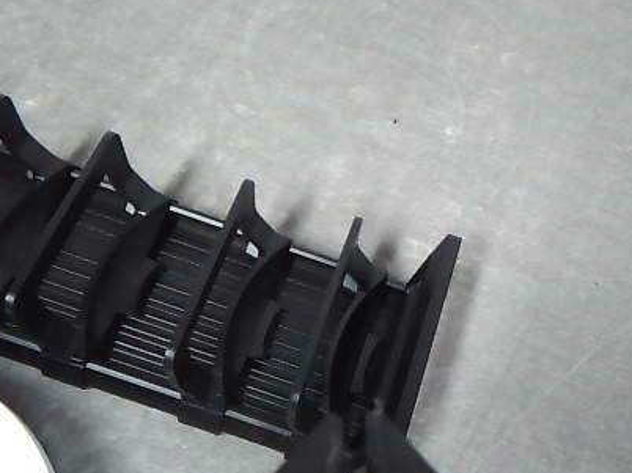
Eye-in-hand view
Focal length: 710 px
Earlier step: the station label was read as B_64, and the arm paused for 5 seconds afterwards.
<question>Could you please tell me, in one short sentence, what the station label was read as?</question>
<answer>The station label was read as B_64.</answer>
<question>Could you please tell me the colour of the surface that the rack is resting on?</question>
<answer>Grey</answer>
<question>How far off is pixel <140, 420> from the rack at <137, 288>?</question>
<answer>69 mm</answer>
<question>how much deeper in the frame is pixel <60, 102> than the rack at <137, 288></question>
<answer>79 mm</answer>
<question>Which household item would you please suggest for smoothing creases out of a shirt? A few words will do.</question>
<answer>A clothes iron</answer>
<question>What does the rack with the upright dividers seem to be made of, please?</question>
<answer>Plastic</answer>
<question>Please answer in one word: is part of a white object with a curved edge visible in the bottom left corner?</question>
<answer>Yes</answer>
